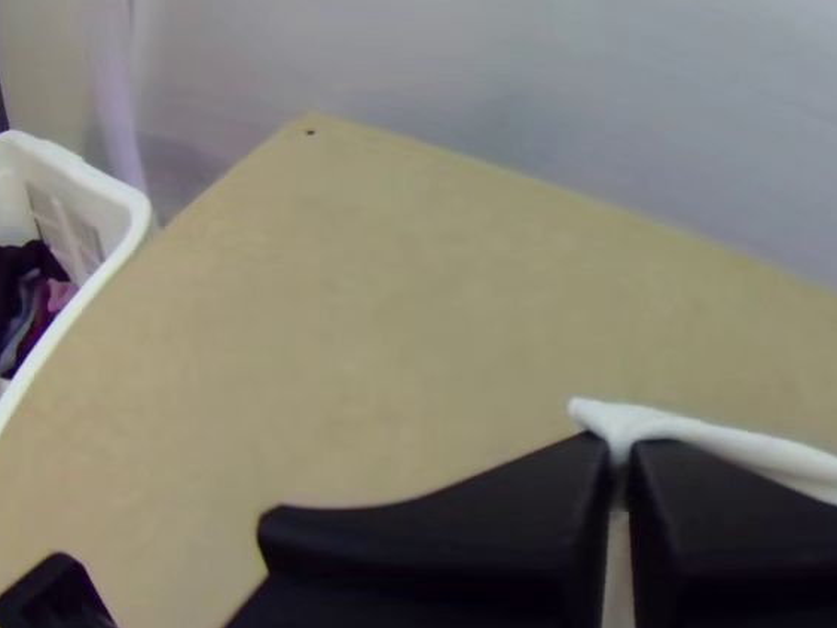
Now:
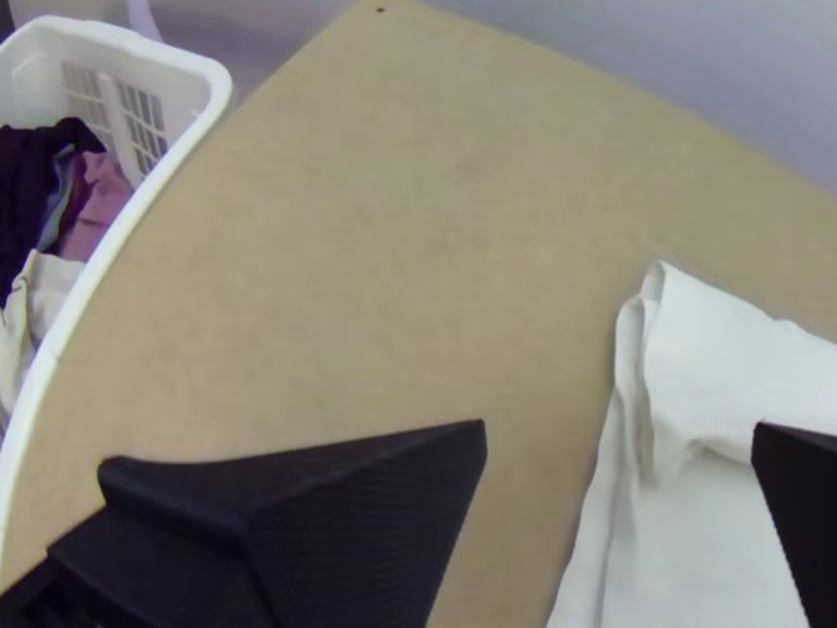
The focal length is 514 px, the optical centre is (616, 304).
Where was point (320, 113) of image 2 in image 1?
[229, 247]
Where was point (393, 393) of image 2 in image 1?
hidden
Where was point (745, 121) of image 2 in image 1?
[744, 225]
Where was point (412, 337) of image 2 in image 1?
hidden
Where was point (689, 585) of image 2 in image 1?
out of view
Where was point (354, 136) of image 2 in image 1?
[260, 273]
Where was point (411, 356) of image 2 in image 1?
hidden
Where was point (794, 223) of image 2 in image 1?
[814, 341]
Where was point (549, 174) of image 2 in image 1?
[487, 313]
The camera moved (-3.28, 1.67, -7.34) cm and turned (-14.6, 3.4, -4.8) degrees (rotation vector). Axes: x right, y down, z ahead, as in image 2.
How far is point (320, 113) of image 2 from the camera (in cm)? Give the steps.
In image 1: (229, 247)
Lens distortion: too large to triangulate
Depth ≈ 26.0 cm
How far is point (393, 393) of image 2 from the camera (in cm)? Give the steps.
In image 1: hidden, so can't triangulate
Depth ≈ 21.1 cm
